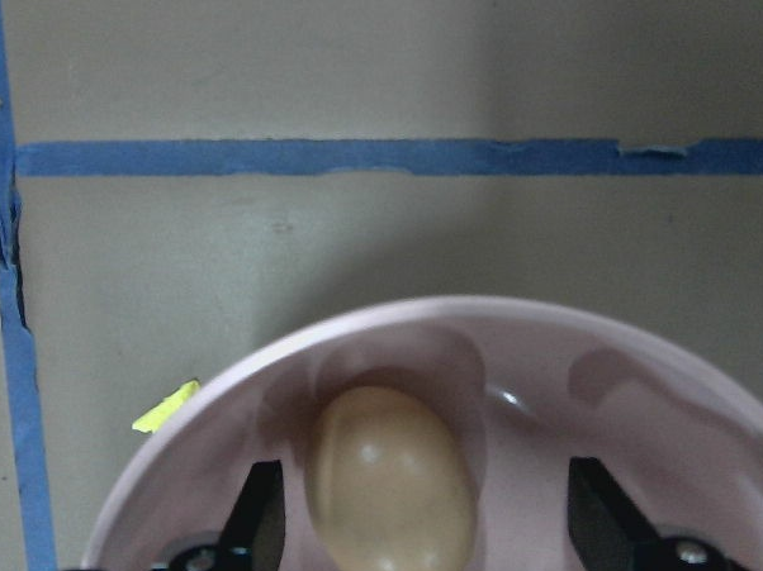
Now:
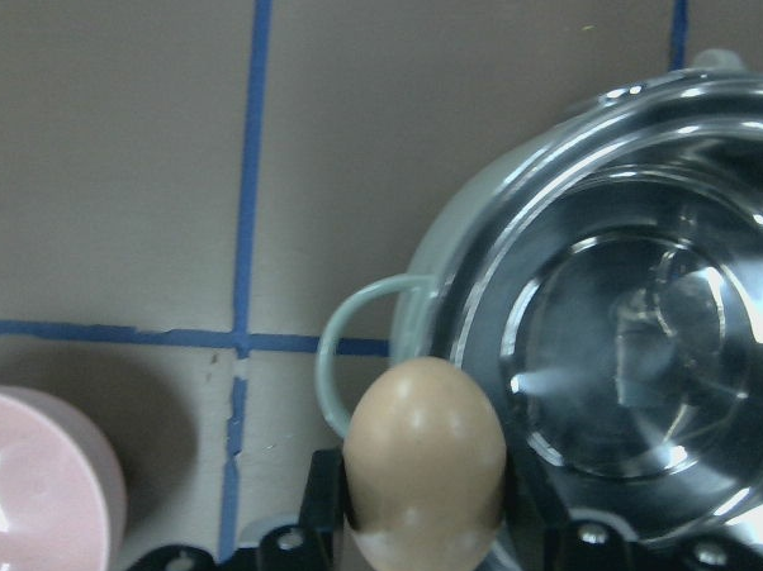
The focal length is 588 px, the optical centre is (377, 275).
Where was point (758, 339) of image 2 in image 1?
out of view
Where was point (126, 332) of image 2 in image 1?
[597, 152]
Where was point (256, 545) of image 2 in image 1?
on the gripper
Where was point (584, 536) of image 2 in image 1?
on the gripper
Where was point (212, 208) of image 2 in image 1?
out of view
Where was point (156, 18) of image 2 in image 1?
out of view
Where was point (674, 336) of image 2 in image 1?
out of view
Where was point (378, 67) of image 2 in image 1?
out of view
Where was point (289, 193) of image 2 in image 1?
out of view
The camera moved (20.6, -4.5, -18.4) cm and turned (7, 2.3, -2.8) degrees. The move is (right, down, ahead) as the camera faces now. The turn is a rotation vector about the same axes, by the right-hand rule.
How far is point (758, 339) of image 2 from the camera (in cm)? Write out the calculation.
In image 1: out of view, so can't triangulate
Depth by eye ≈ 31.1 cm
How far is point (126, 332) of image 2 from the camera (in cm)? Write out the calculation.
In image 1: (597, 152)
Lens distortion: small
Without the rotation = (597, 152) rotated by (-7, -2.3, 2.8) degrees = (571, 237)
Disparity in x = 571 − 126 = 445 px
Pixels from centre = 571 − 377 = 194 px
Depth = (focal length × move right − pixels from centre × move ahead) / disparity = (588 × 20.6 − 194 × (-18.4)) / 445 = (12112.8 − (-3569.6)) / 445 = 15682.4 / 445 = 35.2 cm
